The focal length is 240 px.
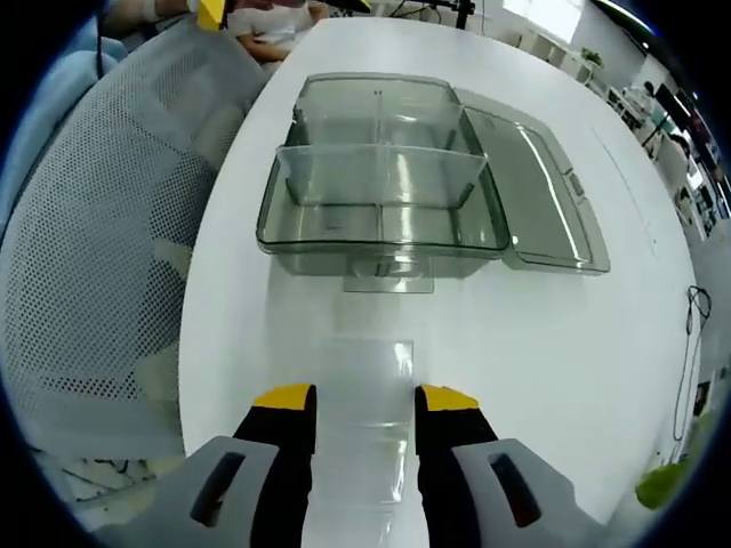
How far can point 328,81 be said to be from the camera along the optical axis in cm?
14.6

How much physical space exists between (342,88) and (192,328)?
215 mm

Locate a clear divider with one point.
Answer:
(366, 377)

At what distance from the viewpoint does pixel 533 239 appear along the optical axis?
0.402ft

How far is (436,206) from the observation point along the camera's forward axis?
6.19 inches

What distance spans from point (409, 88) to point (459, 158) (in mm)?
106

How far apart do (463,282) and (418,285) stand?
0.096 ft

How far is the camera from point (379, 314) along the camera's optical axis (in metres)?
0.14

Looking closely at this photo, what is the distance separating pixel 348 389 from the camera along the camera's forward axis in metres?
0.12

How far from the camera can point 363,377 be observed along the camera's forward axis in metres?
0.12

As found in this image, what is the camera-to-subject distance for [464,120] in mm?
133

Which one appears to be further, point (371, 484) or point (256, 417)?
point (371, 484)

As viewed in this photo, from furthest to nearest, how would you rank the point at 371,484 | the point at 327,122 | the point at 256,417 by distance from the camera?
1. the point at 327,122
2. the point at 371,484
3. the point at 256,417

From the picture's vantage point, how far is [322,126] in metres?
0.18

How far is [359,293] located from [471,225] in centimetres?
7.9

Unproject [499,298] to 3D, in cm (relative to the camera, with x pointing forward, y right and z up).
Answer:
(13.9, 8.6, -1.2)

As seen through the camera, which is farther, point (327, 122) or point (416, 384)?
point (327, 122)

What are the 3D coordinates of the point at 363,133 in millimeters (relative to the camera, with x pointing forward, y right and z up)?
(180, -2, 125)
